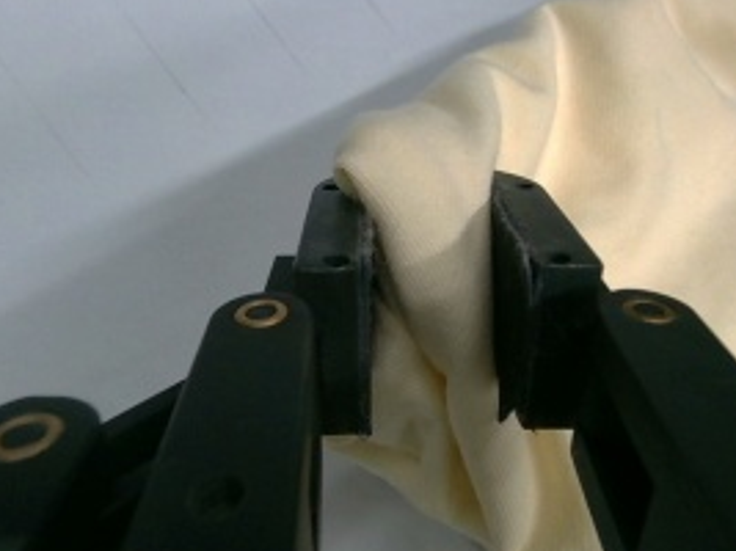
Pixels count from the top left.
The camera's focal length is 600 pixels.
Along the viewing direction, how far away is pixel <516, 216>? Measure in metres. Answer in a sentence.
The camera is separated from pixel <516, 216> by 0.090 m.

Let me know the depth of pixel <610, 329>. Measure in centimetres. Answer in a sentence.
Pixel <610, 329> appears at a camera distance of 7.3 cm.

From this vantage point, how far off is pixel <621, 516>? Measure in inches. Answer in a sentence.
The camera sees pixel <621, 516> at a depth of 2.8 in.

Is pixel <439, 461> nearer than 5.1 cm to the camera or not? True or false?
False

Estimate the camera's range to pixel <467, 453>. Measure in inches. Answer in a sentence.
The distance from the camera to pixel <467, 453> is 4.0 in.

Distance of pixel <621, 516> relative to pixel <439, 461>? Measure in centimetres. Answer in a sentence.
The distance of pixel <439, 461> from pixel <621, 516> is about 4.1 cm.

